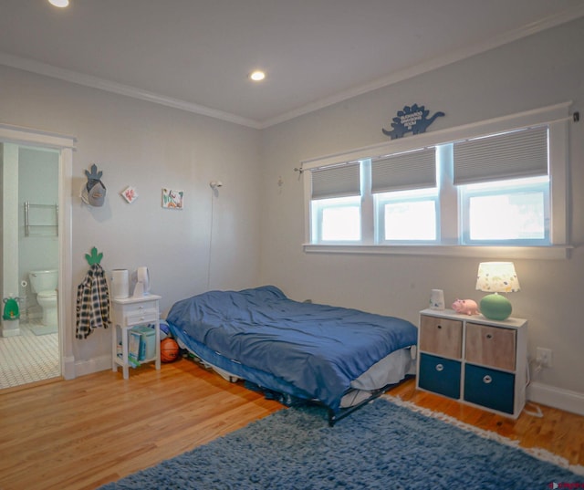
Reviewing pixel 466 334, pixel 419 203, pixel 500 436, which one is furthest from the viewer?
pixel 419 203

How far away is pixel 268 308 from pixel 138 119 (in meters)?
2.26

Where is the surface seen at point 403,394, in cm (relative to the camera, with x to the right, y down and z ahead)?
(84, 112, 273)

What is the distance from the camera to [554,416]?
2.36 meters

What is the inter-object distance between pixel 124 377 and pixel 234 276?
1.64 metres

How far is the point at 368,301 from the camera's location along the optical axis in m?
3.51

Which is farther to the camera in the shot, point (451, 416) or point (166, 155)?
point (166, 155)

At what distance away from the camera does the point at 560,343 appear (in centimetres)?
247

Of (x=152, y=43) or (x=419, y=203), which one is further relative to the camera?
(x=419, y=203)

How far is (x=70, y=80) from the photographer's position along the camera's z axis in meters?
3.15

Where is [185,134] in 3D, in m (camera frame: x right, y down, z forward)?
(-1.14, -1.18, 3.90)

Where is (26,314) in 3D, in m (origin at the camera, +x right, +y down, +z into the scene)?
(-3.71, 0.97, 5.07)

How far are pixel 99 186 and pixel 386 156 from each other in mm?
2589

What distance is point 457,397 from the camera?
2.60 m

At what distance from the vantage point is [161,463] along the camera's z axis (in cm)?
189

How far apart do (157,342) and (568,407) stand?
10.6 ft

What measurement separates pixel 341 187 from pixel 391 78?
108 centimetres

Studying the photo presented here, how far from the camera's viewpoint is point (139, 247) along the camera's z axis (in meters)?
3.58

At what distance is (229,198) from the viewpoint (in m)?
4.32

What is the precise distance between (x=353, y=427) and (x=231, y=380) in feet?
3.84

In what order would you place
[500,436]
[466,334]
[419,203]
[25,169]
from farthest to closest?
1. [25,169]
2. [419,203]
3. [466,334]
4. [500,436]

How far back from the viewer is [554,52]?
2.47 m

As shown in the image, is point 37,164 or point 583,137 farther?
point 37,164
